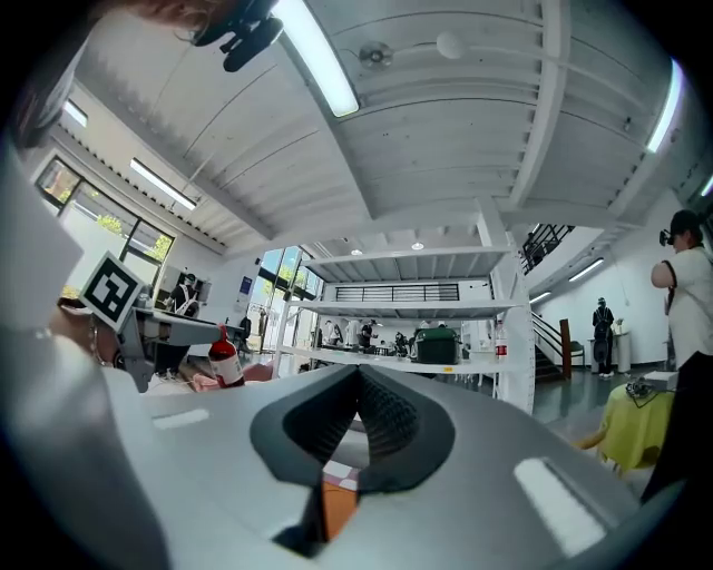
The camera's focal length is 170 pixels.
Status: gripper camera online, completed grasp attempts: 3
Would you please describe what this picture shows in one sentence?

A wide fisheye view from a gripper with dark jaws shows a bright indoor space with white shelving, a red-topped bottle, a black-and-white square marker and several people in the background.

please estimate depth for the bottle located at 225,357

0.6 feet

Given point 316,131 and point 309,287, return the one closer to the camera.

point 316,131

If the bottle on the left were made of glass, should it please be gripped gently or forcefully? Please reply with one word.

Gently

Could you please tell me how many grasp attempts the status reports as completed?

The status reports 3 completed grasp attempts.

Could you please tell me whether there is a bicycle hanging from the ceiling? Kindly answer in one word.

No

